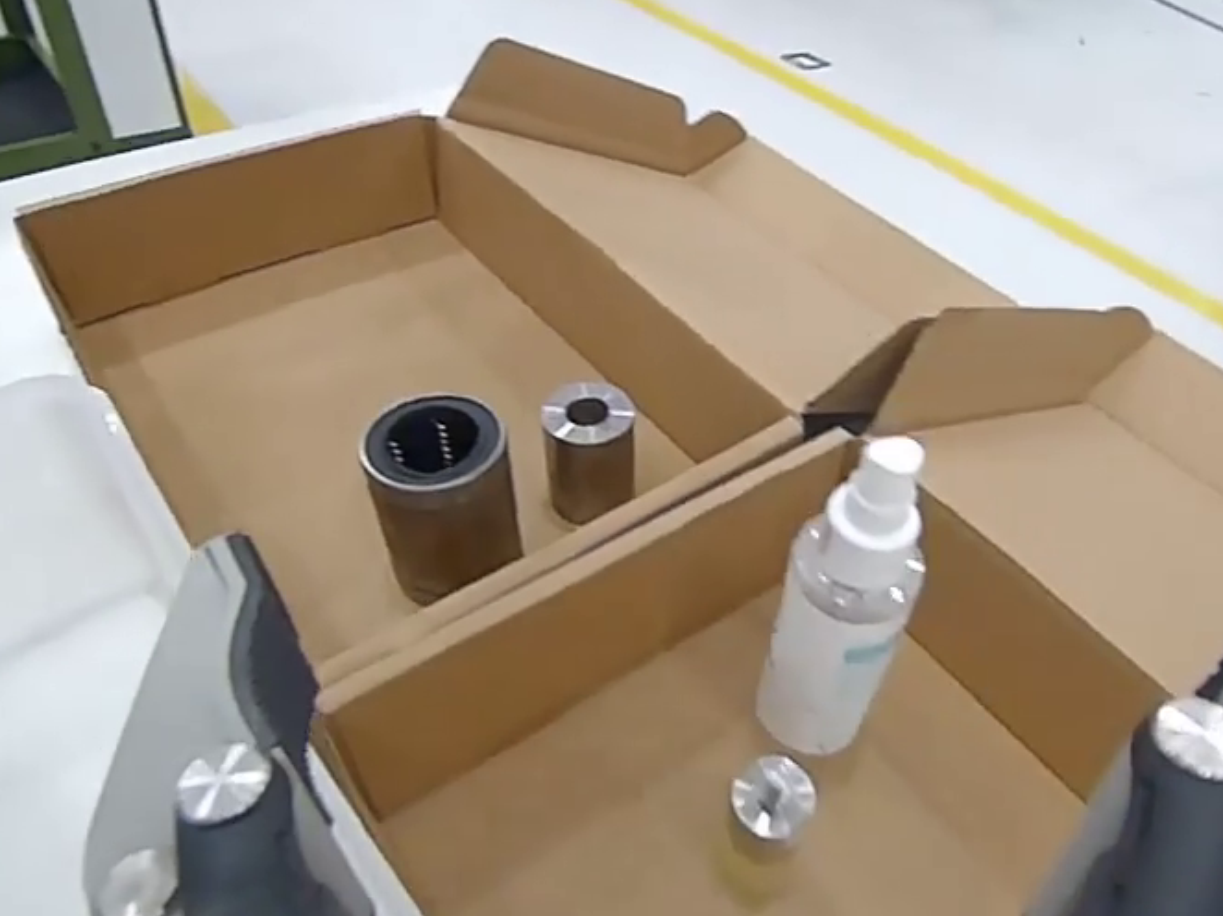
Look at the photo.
I'd like to know the width of the white spray bottle. Give it in cm.
3.8
